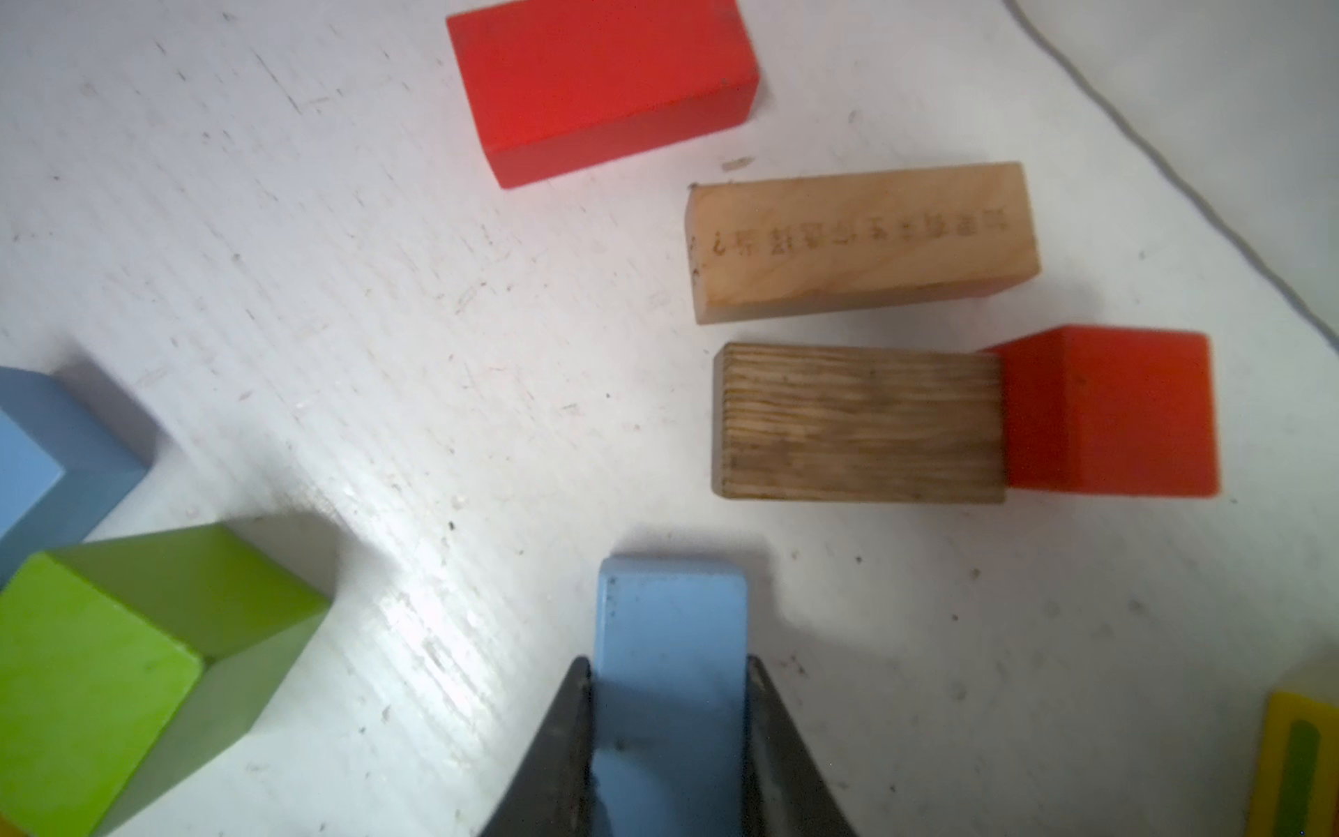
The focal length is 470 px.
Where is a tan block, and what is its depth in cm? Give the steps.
Location: (806, 245)
Edges: (689, 255), (1031, 222)
Apparent span = √((1031 - 689)² + (255 - 222)²) = 344 px
Physical span ≈ 7.6 cm
Distance = focal length · physical span / apparent span = 470 · 7.6 / 344 = 10.4 cm
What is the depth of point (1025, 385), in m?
0.093
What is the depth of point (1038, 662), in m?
0.109
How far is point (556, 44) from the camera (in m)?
0.097
